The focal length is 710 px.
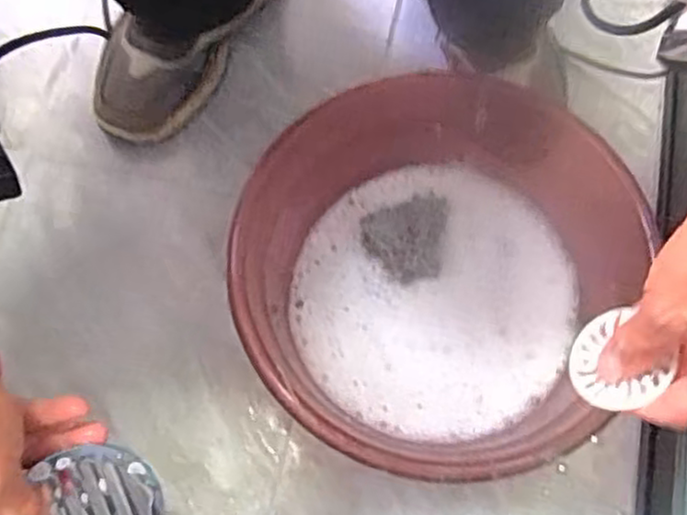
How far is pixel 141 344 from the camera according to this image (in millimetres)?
615

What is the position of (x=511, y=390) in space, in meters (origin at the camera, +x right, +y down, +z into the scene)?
(0.139, 0.110, 0.576)

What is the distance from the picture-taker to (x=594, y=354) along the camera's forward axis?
394 mm

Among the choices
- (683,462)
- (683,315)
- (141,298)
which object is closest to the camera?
(683,315)

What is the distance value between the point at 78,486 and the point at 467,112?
0.438 m

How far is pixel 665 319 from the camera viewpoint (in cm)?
32.2

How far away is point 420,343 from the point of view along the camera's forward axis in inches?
23.31

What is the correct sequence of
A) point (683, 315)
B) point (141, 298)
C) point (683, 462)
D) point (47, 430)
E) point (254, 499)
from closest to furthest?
point (683, 315) < point (47, 430) < point (683, 462) < point (254, 499) < point (141, 298)

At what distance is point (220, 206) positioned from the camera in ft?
2.123

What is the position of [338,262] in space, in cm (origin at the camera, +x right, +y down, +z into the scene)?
(-0.4, 0.4, 61.9)

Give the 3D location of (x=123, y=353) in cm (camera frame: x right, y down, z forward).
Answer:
(-18.7, 8.2, 61.4)

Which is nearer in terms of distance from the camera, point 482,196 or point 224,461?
point 224,461

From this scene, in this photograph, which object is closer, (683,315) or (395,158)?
(683,315)

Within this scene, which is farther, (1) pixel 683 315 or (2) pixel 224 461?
(2) pixel 224 461

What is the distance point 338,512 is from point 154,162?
0.359 metres

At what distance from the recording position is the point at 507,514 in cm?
55.6

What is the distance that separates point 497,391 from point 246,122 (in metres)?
0.339

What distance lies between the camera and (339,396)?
0.573m

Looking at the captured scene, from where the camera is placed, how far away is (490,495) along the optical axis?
0.561 meters

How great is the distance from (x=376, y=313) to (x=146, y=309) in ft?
0.660

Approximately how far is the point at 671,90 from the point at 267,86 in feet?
1.312

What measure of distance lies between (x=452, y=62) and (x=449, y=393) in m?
0.303

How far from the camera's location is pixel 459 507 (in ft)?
1.828
